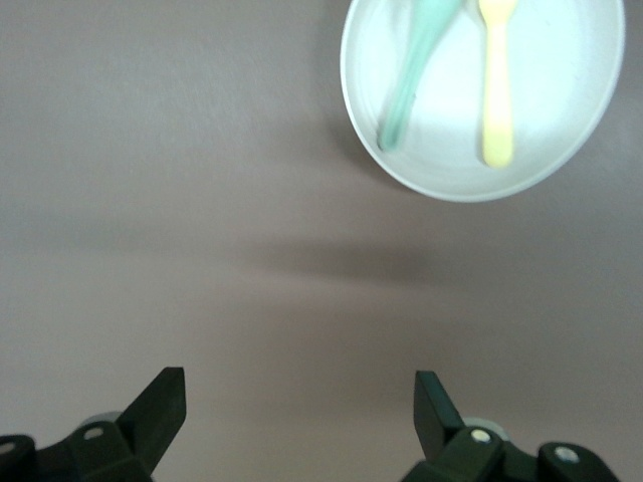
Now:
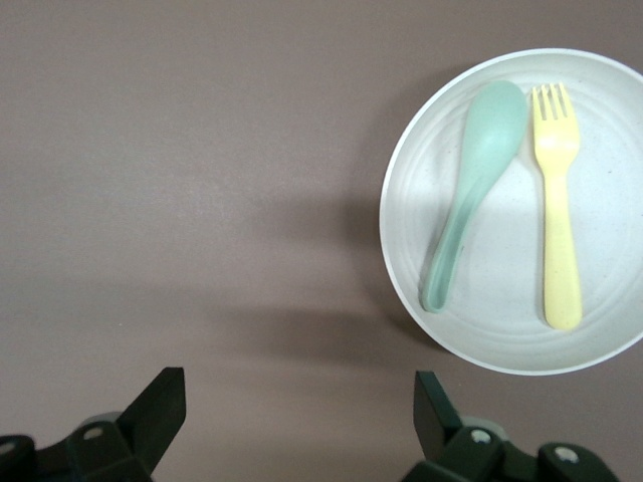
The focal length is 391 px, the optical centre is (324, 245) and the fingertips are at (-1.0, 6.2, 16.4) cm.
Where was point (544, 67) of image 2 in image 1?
out of view
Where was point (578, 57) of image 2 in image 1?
out of view
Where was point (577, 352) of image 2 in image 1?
[508, 181]
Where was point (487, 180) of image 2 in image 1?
[434, 29]
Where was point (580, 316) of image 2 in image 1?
[511, 155]
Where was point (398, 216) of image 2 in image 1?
[358, 68]
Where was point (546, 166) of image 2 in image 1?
[488, 15]
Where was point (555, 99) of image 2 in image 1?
out of view
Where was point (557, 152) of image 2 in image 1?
[497, 2]
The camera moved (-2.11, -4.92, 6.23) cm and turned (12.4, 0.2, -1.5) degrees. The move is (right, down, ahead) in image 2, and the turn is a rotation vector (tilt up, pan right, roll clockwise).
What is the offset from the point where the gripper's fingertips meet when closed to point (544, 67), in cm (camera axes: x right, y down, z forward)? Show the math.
Same point in image 1: out of view, so can't triangulate
Depth ≈ 24.0 cm
Right of the camera ≈ 13.6 cm
Down from the camera ≈ -11.1 cm
From the fingertips = (right, down, depth) - fingertips = (13.6, -11.1, 24.0) - (-1.0, 6.2, 16.4) = (14.6, -17.3, 7.6) cm
Is that point where the fingertips would close? no
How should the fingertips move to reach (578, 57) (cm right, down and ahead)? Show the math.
Same point in image 1: out of view, so can't triangulate
Depth ≈ 23.0 cm
Right of the camera ≈ 15.1 cm
Down from the camera ≈ -11.2 cm
From the fingertips = (right, down, depth) - fingertips = (15.1, -11.2, 23.0) - (-1.0, 6.2, 16.4) = (16.1, -17.4, 6.6) cm
Is that point where the fingertips would close? no
